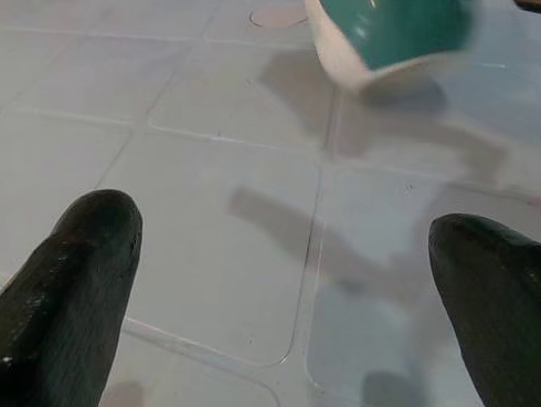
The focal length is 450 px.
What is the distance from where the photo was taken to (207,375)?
0.471 ft

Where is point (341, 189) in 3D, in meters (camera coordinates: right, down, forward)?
(0.031, -0.006, 0.198)

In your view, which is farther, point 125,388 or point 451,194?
point 451,194

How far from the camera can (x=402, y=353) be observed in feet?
0.471

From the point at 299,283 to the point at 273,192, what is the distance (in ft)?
0.164

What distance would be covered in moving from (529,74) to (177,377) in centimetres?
24.1

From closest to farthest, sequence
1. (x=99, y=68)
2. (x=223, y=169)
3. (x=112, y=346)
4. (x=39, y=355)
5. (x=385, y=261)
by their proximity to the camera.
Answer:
(x=39, y=355) < (x=112, y=346) < (x=385, y=261) < (x=223, y=169) < (x=99, y=68)

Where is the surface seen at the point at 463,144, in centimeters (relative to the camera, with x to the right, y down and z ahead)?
(9.1, -2.8, 21.3)

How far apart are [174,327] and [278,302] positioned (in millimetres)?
38

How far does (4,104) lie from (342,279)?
0.251 m

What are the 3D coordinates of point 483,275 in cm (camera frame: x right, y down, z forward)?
(3.8, 1.3, 8.2)

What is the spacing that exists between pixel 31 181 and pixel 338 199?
0.505ft

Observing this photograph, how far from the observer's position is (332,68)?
0.232m

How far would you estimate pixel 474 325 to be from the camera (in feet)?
0.282

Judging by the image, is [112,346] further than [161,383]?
No

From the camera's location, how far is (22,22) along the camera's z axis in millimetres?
389

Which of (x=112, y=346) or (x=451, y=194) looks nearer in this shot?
(x=112, y=346)

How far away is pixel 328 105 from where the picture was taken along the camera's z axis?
9.59 inches

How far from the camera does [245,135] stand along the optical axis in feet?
0.763

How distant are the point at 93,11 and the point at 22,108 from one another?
0.158 m

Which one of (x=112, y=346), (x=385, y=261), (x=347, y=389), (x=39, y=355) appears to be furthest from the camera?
(x=385, y=261)

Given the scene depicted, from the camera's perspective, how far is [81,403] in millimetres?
70

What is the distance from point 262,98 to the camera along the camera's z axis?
0.256m
